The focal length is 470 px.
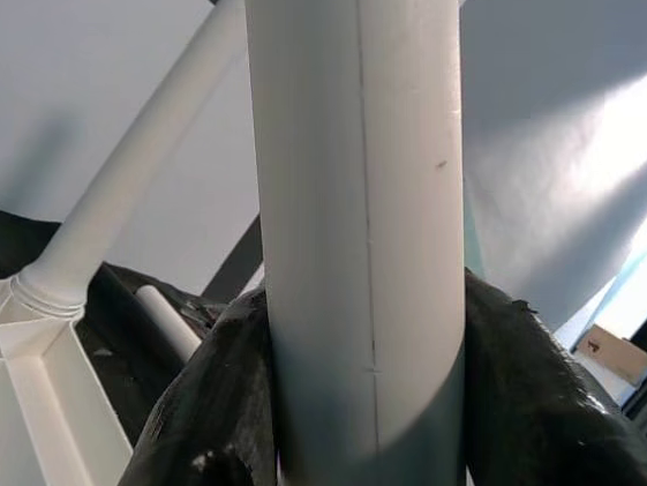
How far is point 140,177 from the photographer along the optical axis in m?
0.35

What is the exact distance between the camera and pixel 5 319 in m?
0.35

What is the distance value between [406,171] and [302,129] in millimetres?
16

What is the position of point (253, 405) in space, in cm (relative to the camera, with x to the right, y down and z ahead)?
(-1.0, 2.2, 6.3)

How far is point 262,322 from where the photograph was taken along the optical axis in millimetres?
75

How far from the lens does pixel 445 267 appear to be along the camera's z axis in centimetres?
6.9

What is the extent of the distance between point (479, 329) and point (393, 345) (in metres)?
0.01

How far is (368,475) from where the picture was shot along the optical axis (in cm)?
7.0

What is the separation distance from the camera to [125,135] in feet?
1.15

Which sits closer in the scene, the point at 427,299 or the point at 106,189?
the point at 427,299

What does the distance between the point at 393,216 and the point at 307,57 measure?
2.5 centimetres

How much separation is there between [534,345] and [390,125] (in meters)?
0.04

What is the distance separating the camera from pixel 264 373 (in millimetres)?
69

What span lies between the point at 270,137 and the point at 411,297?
0.103 feet

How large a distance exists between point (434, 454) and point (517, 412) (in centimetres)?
1.7

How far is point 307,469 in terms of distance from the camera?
74mm

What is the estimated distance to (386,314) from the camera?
67 mm

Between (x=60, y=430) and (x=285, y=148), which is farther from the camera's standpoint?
(x=60, y=430)

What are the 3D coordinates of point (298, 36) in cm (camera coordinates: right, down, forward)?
(-0.4, -2.9, 6.6)

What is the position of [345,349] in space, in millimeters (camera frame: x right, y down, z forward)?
(3, 15, 68)

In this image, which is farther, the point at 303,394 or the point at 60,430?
the point at 60,430
